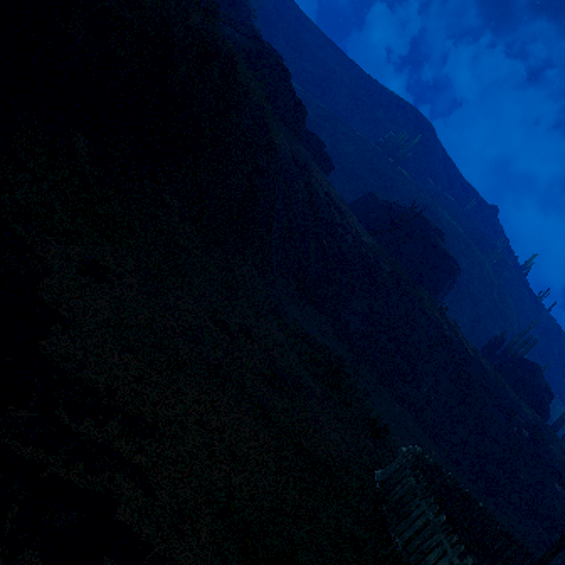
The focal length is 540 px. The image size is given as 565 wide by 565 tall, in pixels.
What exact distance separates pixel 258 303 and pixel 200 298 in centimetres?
420

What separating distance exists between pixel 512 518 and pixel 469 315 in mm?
37334

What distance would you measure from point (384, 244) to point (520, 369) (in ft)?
44.8

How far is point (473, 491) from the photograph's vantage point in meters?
24.0

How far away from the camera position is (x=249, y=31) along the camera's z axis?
33544mm

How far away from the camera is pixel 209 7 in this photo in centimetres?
1737

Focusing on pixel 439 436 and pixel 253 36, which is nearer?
pixel 439 436

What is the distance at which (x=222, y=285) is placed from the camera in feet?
44.5

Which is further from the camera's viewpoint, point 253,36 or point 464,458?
point 253,36

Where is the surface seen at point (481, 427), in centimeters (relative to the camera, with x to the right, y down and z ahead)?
(1065, 785, 2771)

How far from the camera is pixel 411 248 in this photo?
129 feet

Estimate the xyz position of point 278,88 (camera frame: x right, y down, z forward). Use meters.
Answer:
(-0.18, -11.24, 31.46)

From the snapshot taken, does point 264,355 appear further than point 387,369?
No

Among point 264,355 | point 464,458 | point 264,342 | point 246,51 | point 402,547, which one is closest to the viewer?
point 402,547

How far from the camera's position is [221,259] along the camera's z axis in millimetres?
14386

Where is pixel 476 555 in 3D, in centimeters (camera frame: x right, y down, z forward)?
(505, 716, 1355)

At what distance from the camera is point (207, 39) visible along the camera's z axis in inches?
632

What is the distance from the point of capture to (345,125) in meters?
72.8

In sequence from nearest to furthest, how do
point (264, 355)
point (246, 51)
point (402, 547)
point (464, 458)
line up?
point (402, 547) < point (264, 355) < point (464, 458) < point (246, 51)

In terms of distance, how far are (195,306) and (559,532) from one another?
23272mm

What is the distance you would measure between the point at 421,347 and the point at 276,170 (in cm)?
1272

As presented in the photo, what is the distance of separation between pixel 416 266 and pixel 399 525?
3157cm

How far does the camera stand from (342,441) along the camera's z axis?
1169 centimetres
